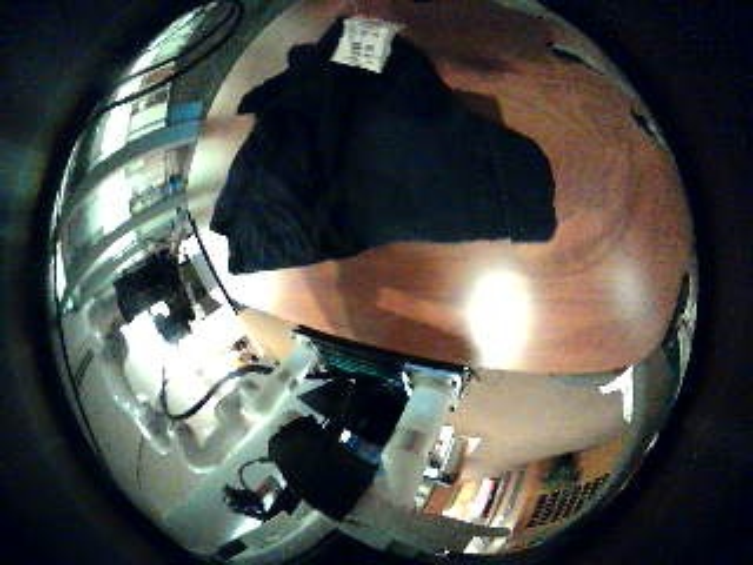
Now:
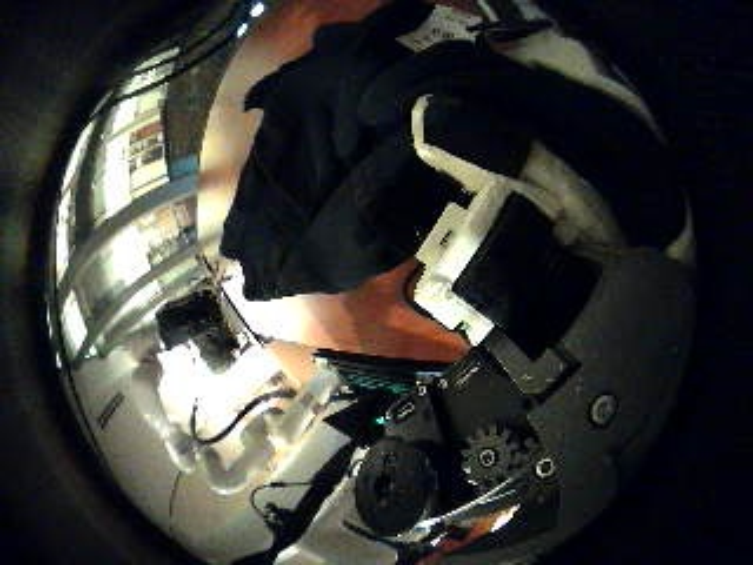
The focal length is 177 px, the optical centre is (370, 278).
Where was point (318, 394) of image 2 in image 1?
[296, 371]
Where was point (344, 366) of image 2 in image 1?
[325, 346]
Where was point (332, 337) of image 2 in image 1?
[329, 321]
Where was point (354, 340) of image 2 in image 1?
[354, 327]
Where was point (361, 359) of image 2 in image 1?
[342, 342]
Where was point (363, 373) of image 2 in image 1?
[343, 355]
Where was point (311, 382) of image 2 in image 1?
[290, 359]
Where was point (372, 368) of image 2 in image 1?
[357, 353]
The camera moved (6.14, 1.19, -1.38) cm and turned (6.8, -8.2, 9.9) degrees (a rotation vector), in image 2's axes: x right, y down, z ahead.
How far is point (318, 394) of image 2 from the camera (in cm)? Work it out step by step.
In image 1: (296, 371)
Lens distortion: too large to triangulate
Depth ≈ 52.4 cm
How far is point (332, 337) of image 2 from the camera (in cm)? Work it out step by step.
In image 1: (329, 321)
Lens distortion: small
With the camera's turn undone = (329, 321) rotated by (-6.8, 8.2, -9.9) degrees = (364, 347)
Parallax in x = 364 − 332 = 32 px
Pixels from centre = 364 − 370 = -6 px
Depth = (focal length × move right − pixels from centre × move ahead) ÷ parallax = (177 × 6.14 − (-6) × (-1.38)) ÷ 32 = (1086.78 − 8.28) ÷ 32 = 1078.5 ÷ 32 = 33.7 cm
